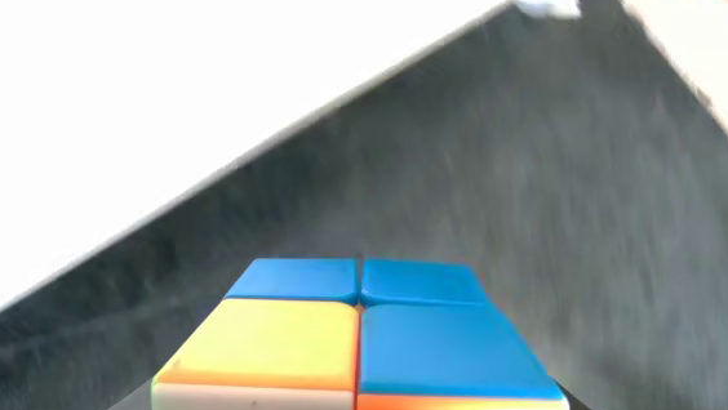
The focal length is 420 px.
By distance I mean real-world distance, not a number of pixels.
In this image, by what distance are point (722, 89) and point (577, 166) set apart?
0.122 m

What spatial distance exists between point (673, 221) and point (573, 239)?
0.225ft

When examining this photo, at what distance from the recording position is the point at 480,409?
5.8cm

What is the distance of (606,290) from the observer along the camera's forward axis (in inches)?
10.67

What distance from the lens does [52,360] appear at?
25.0 cm

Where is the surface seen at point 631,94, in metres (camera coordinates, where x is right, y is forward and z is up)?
(0.188, 0.296, 0.078)

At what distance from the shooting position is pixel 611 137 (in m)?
0.290

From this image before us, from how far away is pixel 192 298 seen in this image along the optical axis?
0.858 feet

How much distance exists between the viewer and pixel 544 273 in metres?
0.273

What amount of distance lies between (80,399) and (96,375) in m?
0.015

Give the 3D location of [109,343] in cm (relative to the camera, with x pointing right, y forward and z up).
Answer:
(-15.4, 25.3, -8.4)

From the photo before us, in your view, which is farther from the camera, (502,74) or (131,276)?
(502,74)

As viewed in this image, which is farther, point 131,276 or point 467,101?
point 467,101

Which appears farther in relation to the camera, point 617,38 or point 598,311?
point 617,38

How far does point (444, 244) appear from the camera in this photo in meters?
0.275

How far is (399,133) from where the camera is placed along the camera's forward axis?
28.7 cm

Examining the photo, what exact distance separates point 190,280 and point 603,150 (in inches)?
11.25
